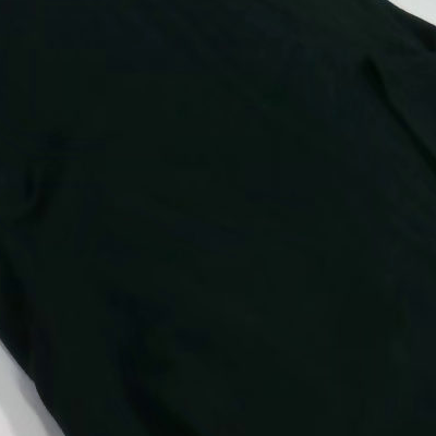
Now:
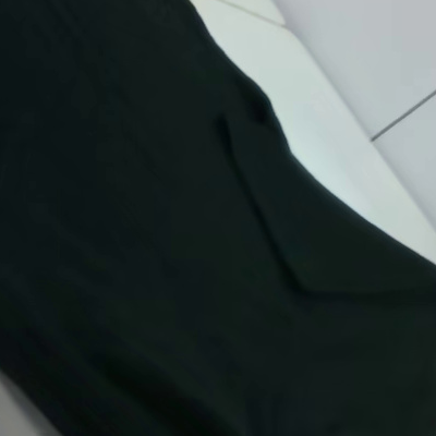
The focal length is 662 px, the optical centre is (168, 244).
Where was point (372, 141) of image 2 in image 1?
out of view
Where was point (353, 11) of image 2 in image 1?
out of view
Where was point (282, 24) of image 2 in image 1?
out of view
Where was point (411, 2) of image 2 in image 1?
out of view
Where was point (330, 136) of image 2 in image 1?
out of view
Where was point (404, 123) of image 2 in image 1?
out of view
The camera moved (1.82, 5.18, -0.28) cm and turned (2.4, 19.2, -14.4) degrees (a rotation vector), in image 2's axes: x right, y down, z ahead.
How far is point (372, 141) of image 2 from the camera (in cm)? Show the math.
In image 1: out of view, so can't triangulate
Depth by eye ≈ 92.9 cm
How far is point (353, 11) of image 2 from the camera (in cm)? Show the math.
In image 1: out of view, so can't triangulate
Depth by eye ≈ 91.9 cm
